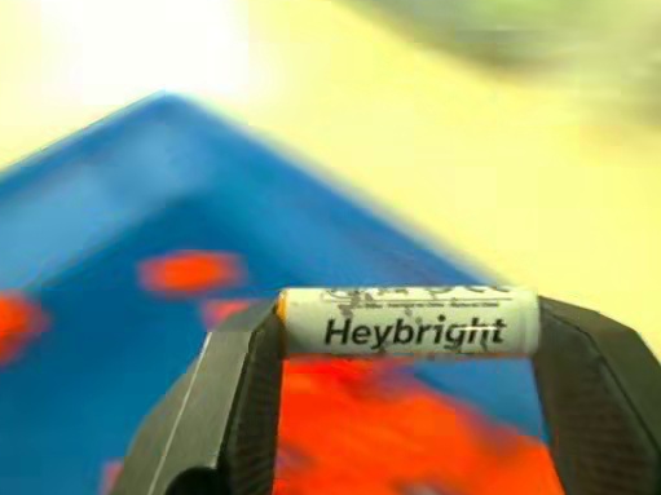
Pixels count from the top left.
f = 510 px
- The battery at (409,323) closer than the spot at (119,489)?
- nope
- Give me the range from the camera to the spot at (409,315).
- 8.9 cm
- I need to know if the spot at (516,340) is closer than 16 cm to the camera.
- yep
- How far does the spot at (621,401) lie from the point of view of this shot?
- 6.4 cm
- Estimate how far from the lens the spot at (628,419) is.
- 6.2 cm
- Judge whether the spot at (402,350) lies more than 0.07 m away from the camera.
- yep
